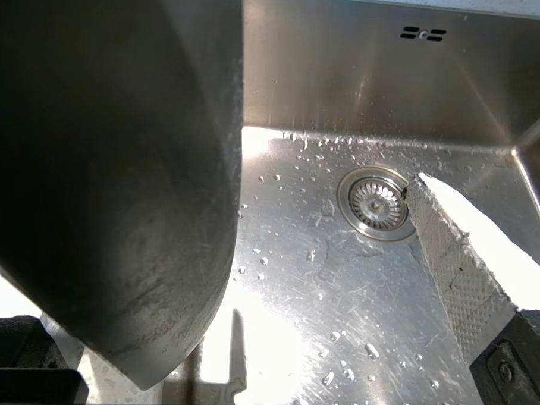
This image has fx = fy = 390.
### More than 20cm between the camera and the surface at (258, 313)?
yep

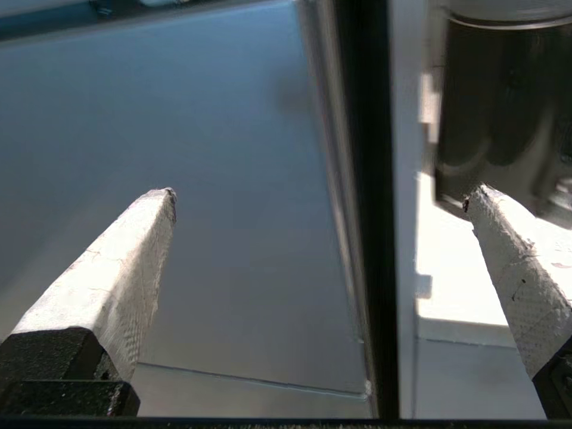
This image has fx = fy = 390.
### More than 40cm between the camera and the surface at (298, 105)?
nope

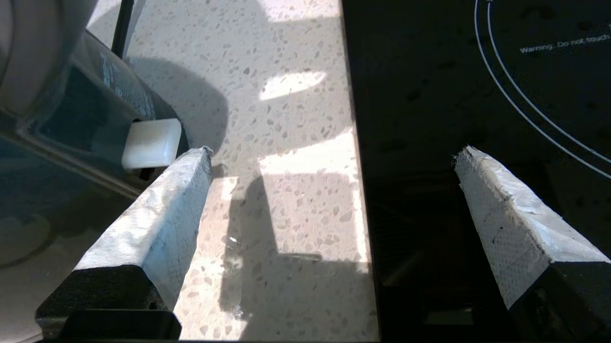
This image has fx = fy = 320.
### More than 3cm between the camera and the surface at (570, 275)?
yep

